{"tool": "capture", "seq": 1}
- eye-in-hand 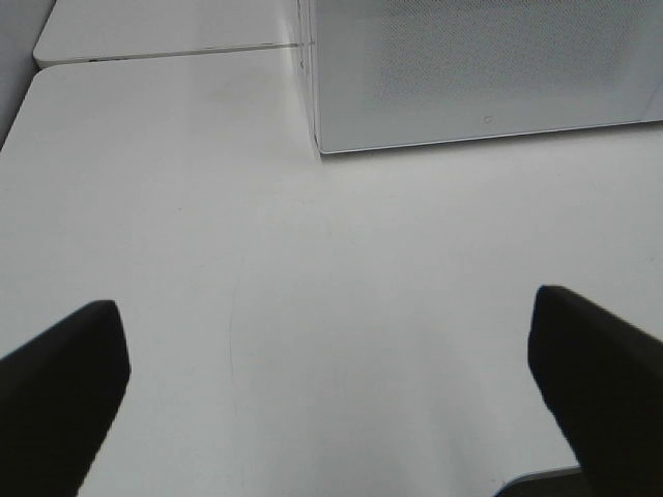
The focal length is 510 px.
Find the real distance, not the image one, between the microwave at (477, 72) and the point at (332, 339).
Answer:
0.280 metres
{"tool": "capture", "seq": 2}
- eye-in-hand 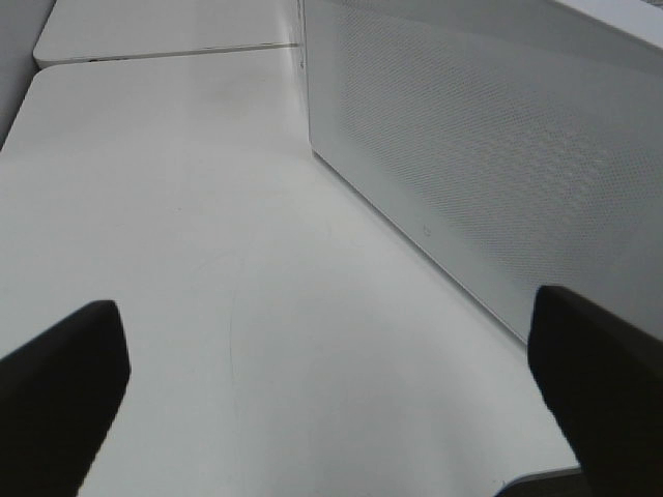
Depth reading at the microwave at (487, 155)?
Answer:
0.331 metres
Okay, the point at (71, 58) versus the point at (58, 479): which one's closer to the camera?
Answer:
the point at (58, 479)
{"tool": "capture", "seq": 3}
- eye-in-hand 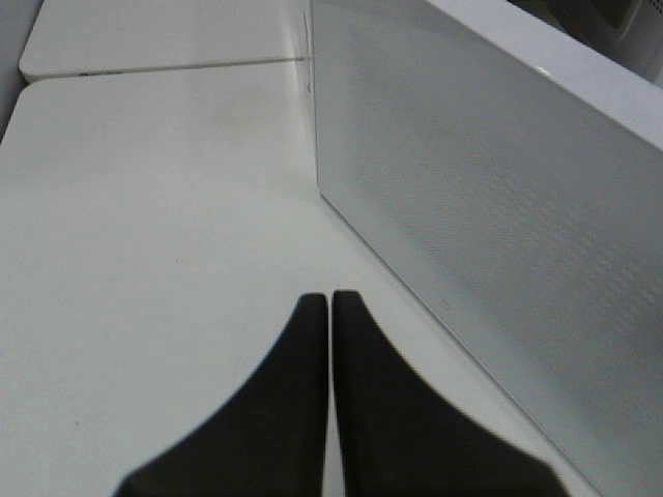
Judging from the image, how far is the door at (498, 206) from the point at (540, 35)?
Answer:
0.091 metres
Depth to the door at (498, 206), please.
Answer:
0.285 metres
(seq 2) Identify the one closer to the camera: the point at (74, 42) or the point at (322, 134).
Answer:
the point at (322, 134)
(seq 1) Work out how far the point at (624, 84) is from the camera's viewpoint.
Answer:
0.510 metres
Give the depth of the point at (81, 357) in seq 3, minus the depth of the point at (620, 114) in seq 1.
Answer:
-0.131 metres
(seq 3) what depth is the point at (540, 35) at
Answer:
0.234 metres
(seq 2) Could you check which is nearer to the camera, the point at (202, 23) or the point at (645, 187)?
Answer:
the point at (645, 187)
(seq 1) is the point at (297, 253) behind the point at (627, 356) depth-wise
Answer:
yes
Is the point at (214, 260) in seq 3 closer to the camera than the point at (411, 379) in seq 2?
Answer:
no
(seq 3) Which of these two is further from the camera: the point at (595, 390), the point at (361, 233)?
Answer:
the point at (361, 233)
